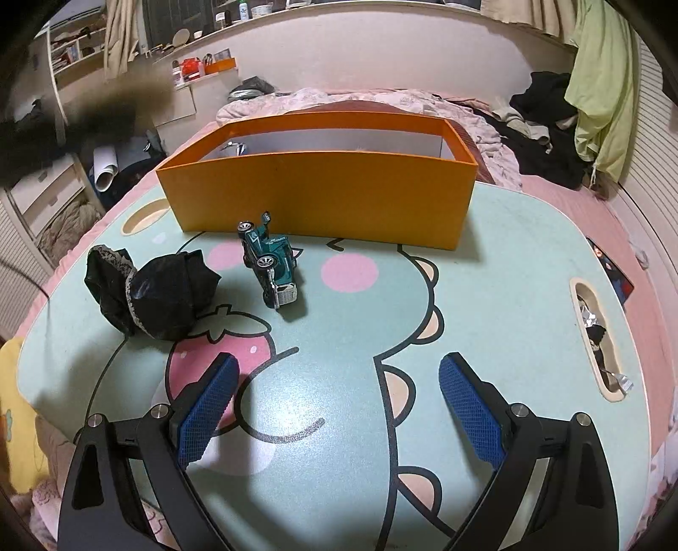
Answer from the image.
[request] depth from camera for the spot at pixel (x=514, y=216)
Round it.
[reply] 21 centimeters
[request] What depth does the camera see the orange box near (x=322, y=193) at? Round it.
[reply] 16 centimeters
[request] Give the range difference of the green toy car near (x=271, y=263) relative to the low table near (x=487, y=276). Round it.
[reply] -3 centimeters
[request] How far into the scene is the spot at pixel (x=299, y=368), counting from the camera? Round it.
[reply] 13 centimeters
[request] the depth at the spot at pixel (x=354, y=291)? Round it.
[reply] 16 centimeters
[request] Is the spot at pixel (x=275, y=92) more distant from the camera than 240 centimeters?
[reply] no
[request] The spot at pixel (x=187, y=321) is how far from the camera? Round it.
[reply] 13 centimeters
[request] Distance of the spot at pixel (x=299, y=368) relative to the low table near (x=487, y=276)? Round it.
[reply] 14 centimeters
